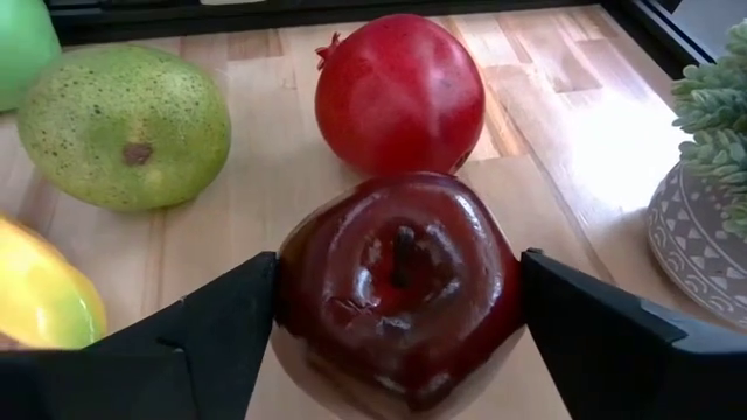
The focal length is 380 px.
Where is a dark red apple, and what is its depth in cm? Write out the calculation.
Location: (398, 274)
Edges: (325, 207), (482, 364)
Size in the image = √((482 − 325)² + (364 − 207)²) = 222 px
True size ≈ 5.5 cm
Depth = focal length × true size ÷ size in the image = 380 × 5.5 ÷ 222 = 9.4 cm
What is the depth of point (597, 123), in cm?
24.7
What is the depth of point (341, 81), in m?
0.166
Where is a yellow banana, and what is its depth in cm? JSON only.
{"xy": [53, 319], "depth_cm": 13.9}
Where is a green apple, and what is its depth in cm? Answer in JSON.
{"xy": [29, 42], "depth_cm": 20.2}
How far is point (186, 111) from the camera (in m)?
0.159
